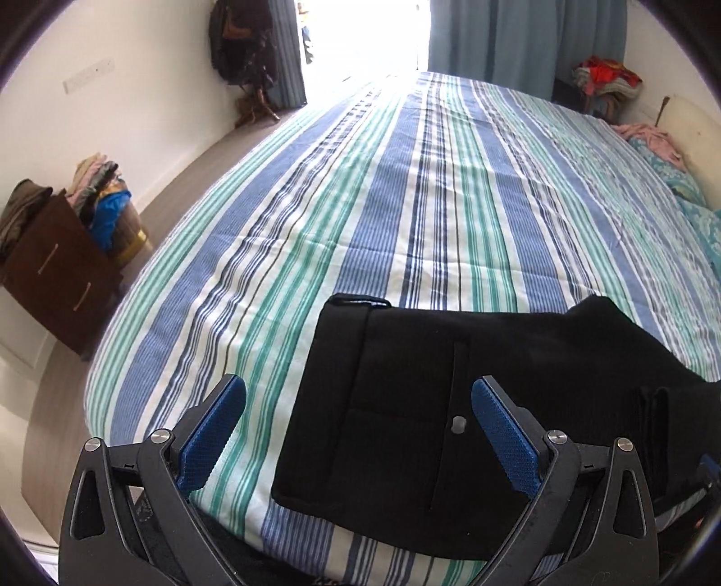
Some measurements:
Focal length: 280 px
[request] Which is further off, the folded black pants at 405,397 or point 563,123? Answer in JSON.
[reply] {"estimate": "point 563,123"}
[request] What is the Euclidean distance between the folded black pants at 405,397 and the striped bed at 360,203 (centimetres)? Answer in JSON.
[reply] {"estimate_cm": 28.5}
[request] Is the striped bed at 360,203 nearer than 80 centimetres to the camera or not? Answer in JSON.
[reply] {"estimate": true}
